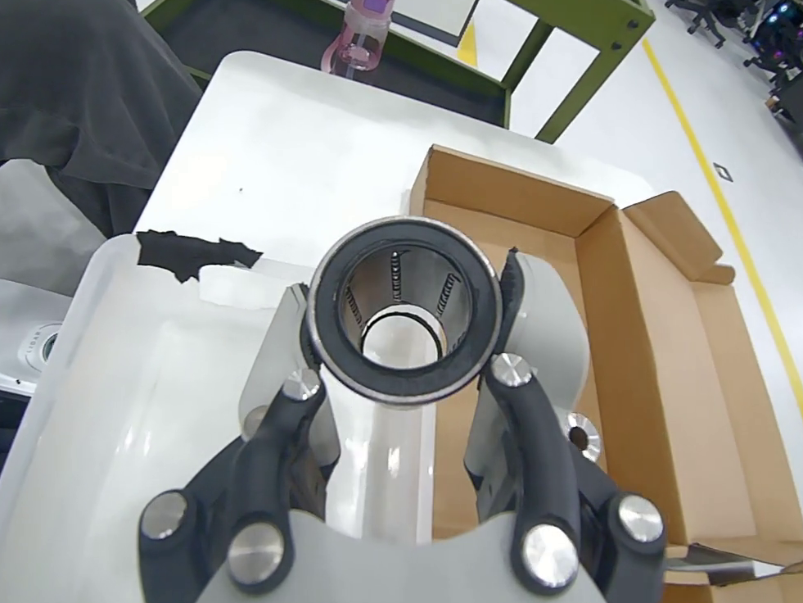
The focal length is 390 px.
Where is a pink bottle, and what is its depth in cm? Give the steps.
Location: (355, 49)
Edges: (345, 16), (387, 33)
Apparent size = √((387 − 345)² + (33 − 16)²) = 45 px
Real size ≈ 7.3 cm
Distance = focal length × real size / apparent size = 390 × 7.3 / 45 = 63.3 cm
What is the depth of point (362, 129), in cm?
45.1
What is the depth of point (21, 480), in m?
0.158
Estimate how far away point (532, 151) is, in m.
0.524
